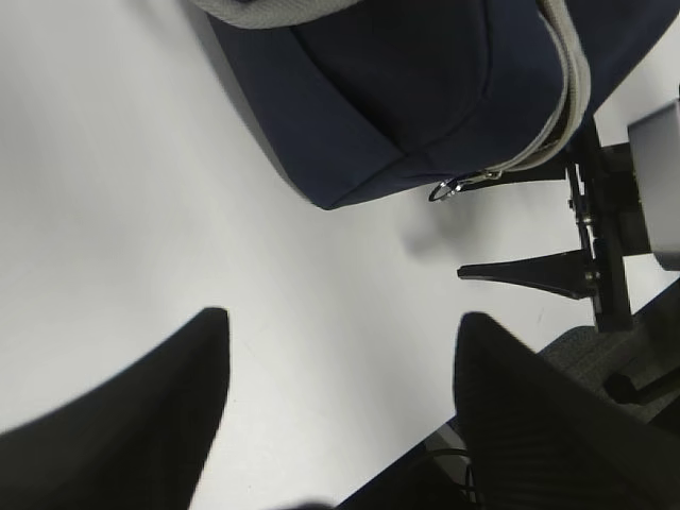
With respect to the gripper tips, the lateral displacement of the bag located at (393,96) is 0.019 m to the right.
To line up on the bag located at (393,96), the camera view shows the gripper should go up.
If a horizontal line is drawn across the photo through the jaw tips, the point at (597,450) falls below it.
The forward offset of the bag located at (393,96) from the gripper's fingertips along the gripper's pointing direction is 0.126 m.
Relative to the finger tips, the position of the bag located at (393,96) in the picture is higher.
